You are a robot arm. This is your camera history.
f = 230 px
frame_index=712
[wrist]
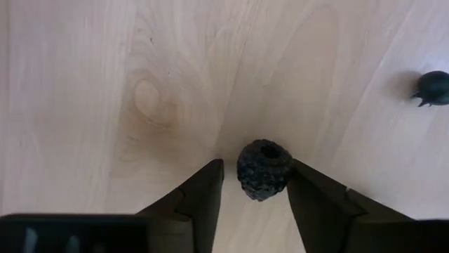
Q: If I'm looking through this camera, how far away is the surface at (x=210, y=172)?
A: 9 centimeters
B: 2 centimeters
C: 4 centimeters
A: A: 9 centimeters
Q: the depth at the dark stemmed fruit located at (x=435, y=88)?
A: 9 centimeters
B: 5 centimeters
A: A: 9 centimeters
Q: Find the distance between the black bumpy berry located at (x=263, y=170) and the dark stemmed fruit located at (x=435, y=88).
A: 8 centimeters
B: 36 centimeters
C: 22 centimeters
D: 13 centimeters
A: A: 8 centimeters
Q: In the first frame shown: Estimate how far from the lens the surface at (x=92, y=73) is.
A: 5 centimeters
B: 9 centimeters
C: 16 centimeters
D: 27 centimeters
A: B: 9 centimeters
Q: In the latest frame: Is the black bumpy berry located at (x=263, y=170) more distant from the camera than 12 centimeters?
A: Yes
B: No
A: B: No
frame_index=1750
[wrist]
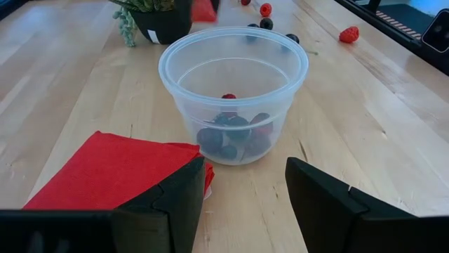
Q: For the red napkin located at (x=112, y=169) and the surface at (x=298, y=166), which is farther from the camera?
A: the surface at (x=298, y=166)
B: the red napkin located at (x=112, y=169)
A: B: the red napkin located at (x=112, y=169)
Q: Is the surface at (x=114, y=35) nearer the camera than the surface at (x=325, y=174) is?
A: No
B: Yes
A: A: No
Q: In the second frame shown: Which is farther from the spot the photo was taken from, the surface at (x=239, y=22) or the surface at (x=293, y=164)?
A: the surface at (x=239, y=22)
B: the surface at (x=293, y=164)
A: A: the surface at (x=239, y=22)
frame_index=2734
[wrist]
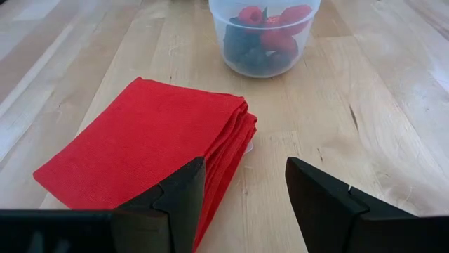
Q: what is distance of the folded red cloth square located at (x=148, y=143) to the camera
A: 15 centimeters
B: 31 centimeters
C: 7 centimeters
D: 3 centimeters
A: A: 15 centimeters
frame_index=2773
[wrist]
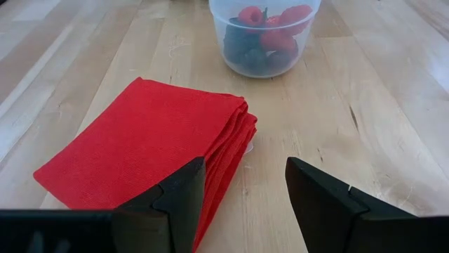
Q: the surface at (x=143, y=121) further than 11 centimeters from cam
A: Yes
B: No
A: A: Yes
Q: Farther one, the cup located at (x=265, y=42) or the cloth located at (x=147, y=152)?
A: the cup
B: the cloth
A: A: the cup
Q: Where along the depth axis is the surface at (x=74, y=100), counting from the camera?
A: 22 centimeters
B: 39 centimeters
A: A: 22 centimeters
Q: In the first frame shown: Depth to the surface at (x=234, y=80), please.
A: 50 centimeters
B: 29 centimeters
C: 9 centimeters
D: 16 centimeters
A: C: 9 centimeters
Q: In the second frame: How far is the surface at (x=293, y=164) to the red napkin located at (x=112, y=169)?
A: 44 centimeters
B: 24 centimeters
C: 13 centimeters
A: C: 13 centimeters
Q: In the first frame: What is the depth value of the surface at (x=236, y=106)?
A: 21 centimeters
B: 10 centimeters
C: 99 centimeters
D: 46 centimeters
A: B: 10 centimeters
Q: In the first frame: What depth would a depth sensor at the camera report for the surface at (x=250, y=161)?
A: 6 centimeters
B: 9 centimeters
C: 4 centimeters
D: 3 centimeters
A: B: 9 centimeters
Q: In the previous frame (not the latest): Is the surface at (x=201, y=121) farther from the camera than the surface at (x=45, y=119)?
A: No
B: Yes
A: A: No
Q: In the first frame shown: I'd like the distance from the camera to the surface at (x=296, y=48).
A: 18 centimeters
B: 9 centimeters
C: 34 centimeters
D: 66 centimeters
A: B: 9 centimeters
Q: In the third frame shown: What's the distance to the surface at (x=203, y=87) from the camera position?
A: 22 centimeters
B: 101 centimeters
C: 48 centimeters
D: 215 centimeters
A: A: 22 centimeters
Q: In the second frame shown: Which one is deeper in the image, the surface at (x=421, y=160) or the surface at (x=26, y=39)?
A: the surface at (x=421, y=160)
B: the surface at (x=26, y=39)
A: B: the surface at (x=26, y=39)
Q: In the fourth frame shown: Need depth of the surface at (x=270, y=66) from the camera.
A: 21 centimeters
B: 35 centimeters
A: A: 21 centimeters
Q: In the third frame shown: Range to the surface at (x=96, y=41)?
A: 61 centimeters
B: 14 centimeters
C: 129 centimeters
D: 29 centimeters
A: D: 29 centimeters
